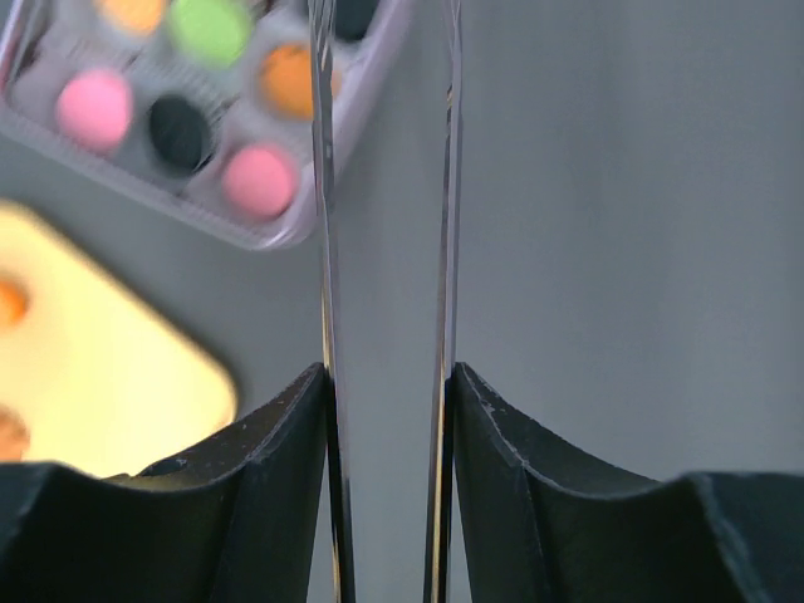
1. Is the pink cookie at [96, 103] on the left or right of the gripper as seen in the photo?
left
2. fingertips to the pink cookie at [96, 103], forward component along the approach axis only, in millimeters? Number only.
206
